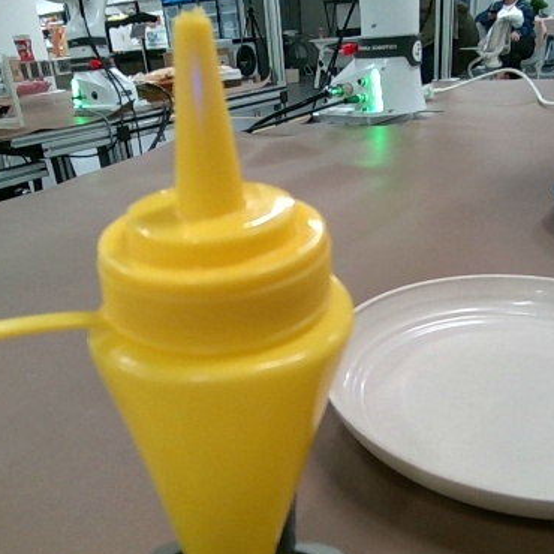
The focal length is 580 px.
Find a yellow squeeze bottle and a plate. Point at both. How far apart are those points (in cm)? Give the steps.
Yellow squeeze bottle: at (216, 342), depth ≈ 8.9 cm
Plate: at (532, 397), depth ≈ 28.6 cm
Offset across the image ≈ 13.4 cm
Depth offset = 28.6 − 8.9 = 19.7 cm
Straight-line distance = √(offset across the image² + depth offset²) = √(13.4² + 19.7²) = 23.8 cm
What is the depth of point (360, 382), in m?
0.294
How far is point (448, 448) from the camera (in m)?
0.256
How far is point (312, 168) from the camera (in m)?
0.789
